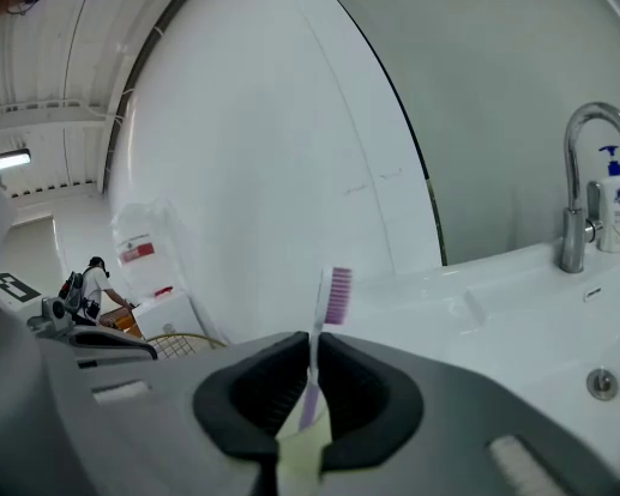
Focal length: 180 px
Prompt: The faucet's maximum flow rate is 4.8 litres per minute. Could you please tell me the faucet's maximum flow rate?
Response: 4.8 litres per minute

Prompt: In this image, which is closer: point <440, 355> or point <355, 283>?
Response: Point <440, 355>.

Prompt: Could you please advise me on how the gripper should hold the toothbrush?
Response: Grip it gently but firmly by the handle, keeping the bristles clean and untouched.

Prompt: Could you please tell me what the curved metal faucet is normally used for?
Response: It is normally used to supply water to the sink for washing.

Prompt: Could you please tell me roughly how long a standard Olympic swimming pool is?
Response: A standard Olympic swimming pool is 50 metres long.

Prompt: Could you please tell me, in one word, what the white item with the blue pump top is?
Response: Bottle

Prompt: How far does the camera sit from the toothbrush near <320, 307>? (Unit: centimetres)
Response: 10.3 cm.

